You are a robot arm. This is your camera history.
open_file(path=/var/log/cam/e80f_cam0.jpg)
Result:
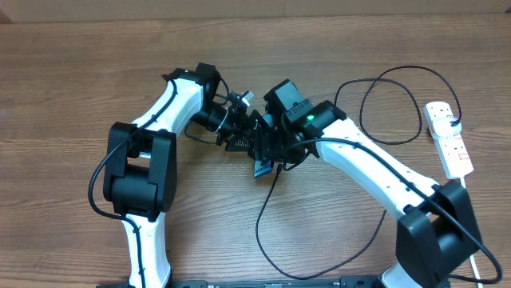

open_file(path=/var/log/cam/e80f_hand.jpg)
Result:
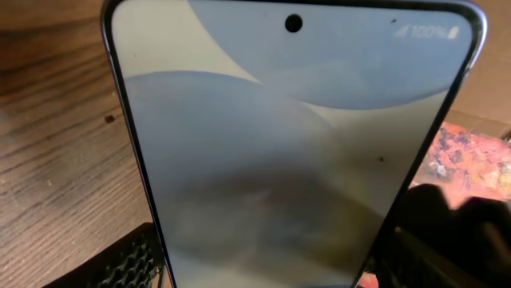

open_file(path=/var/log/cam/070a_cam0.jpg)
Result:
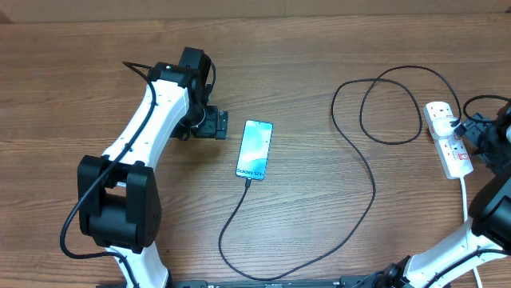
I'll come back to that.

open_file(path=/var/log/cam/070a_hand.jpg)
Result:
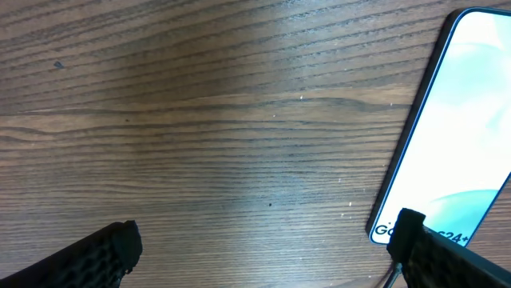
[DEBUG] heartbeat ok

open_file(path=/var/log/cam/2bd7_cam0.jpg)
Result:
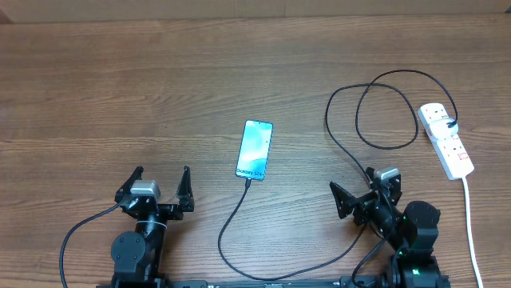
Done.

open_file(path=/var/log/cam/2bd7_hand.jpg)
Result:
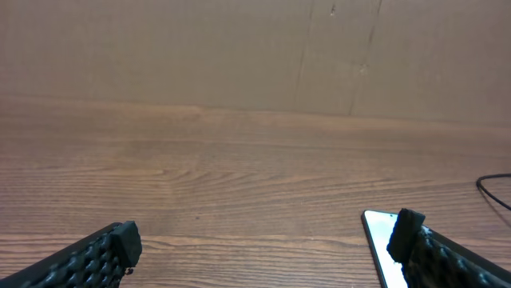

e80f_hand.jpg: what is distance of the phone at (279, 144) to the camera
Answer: About 63 mm.
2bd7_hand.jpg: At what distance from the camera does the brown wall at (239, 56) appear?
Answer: The camera is 570 mm from the brown wall at (239, 56).
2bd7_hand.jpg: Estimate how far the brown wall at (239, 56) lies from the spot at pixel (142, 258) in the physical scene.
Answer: It's about 443 mm.
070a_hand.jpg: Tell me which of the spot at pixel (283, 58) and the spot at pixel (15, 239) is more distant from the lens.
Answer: I'd go with the spot at pixel (15, 239).
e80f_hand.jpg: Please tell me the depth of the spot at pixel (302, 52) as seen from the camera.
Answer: It's roughly 52 mm from the lens.
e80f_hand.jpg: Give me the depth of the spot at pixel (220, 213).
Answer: The camera is 77 mm from the spot at pixel (220, 213).
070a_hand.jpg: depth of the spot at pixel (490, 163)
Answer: 164 mm, roughly.
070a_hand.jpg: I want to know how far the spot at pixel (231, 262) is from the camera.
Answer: 211 mm.
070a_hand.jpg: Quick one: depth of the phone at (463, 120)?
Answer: 153 mm from the camera.
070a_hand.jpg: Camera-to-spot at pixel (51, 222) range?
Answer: About 193 mm from the camera.
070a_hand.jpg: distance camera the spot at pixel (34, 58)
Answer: I'd estimate 145 mm.
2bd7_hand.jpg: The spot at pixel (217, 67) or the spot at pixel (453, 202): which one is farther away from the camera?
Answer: I think the spot at pixel (217, 67).
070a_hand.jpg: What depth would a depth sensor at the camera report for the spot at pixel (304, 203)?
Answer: Depth: 187 mm.
